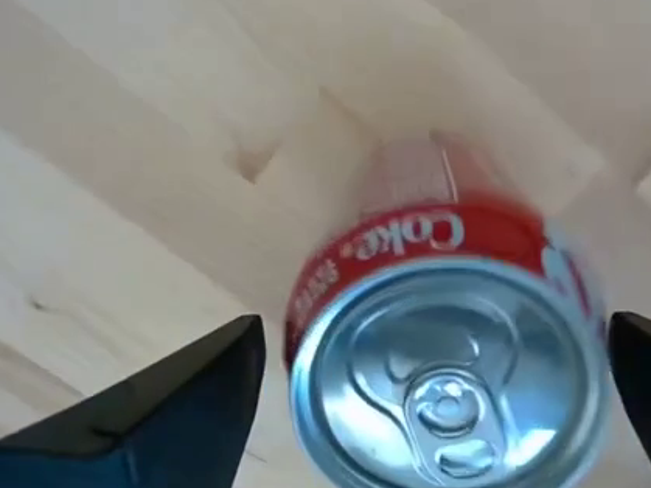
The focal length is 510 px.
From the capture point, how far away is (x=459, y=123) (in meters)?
0.184

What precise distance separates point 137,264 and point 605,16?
20.8 cm

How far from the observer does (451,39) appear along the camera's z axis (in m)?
0.176

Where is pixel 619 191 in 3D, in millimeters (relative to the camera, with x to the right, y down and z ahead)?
(111, -20, 178)

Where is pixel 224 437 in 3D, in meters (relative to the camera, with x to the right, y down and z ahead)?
(-0.017, 0.033, 0.088)

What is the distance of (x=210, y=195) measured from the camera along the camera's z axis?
0.702 ft

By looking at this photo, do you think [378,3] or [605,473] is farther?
[605,473]

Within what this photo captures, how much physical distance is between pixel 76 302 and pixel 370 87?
0.164 metres

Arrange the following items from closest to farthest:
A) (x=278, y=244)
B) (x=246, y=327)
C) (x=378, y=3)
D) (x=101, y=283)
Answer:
(x=246, y=327), (x=378, y=3), (x=278, y=244), (x=101, y=283)

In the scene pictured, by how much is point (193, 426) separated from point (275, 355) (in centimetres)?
15.7

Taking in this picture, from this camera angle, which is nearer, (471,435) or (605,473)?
(471,435)

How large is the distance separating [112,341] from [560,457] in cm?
21.4

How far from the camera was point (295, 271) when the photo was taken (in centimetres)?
21.6

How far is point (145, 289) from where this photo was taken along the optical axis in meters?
0.235

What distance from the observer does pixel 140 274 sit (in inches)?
9.17

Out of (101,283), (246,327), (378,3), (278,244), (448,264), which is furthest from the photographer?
(101,283)

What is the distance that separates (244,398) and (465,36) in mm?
144

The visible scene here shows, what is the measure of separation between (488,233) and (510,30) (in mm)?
122

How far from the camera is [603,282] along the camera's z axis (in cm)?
19.0

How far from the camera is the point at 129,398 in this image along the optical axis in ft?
0.235

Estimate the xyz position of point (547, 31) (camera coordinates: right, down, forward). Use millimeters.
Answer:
(77, -74, 168)

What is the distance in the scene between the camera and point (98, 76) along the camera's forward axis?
208mm

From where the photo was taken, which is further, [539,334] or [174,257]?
[174,257]
